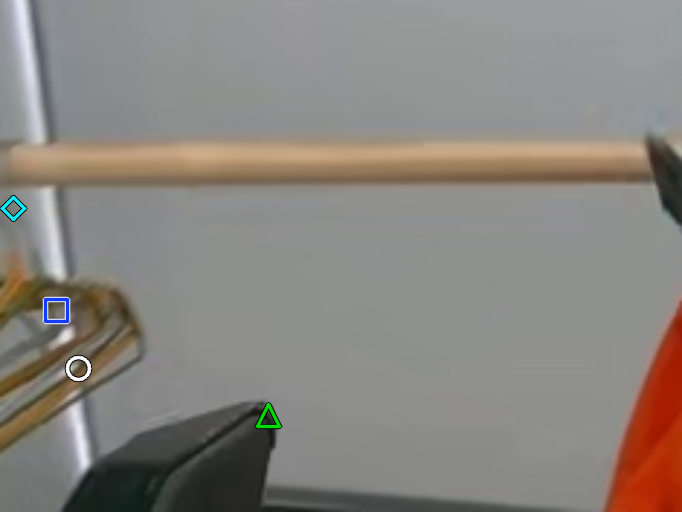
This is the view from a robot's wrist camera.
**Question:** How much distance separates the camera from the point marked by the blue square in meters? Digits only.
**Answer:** 0.879

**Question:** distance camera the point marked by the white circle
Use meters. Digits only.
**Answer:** 0.849

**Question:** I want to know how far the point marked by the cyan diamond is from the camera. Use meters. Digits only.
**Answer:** 0.778

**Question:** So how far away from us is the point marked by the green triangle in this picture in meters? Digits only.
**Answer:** 0.104

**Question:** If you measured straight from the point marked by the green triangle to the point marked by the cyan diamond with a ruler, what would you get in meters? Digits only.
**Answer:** 0.712

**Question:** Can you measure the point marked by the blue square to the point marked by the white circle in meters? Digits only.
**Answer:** 0.059

